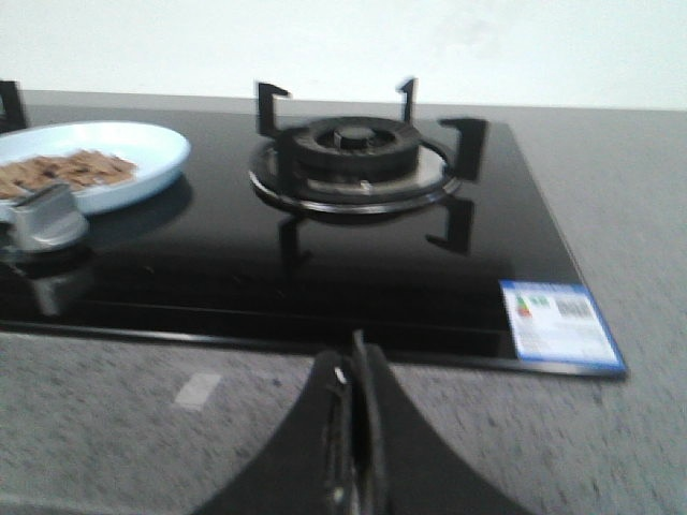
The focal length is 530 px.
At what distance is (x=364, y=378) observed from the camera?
97mm

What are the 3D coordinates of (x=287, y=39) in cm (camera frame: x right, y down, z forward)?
(-6.8, -26.3, 67.9)

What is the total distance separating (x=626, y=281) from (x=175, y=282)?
0.850 feet

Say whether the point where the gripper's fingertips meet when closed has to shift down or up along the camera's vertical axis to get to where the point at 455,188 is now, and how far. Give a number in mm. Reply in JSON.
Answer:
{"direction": "up", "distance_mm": 76}

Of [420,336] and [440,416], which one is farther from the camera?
[420,336]

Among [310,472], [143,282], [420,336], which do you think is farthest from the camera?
[143,282]

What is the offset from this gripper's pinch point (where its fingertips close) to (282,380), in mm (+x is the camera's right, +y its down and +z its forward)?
(-29, 28, 120)

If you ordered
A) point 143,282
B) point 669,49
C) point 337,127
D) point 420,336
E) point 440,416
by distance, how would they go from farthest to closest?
point 669,49 > point 337,127 > point 143,282 > point 420,336 > point 440,416

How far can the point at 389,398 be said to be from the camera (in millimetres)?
90

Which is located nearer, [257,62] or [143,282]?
[143,282]

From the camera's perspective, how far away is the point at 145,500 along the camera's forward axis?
18.5 cm

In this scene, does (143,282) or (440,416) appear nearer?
(440,416)

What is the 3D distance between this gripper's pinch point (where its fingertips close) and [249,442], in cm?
10.8

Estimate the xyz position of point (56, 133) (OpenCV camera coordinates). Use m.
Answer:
(-0.260, -0.102, 0.488)

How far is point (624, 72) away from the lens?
0.649 metres

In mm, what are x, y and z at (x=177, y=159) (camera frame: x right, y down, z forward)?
(-127, -67, 415)

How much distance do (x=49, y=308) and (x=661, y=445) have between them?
0.288 meters

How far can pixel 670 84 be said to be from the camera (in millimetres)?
648

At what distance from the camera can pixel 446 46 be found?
66.1 cm

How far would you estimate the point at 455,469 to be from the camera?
0.070 m

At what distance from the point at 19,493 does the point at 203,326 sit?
0.100 meters

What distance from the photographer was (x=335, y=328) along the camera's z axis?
0.855 feet

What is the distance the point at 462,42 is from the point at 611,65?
182 mm

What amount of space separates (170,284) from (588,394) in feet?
0.710

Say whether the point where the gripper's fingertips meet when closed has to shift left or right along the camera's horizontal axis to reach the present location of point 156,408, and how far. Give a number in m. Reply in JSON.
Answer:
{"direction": "left", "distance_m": 0.080}

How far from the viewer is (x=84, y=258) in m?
0.321

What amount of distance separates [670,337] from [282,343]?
19.2 cm
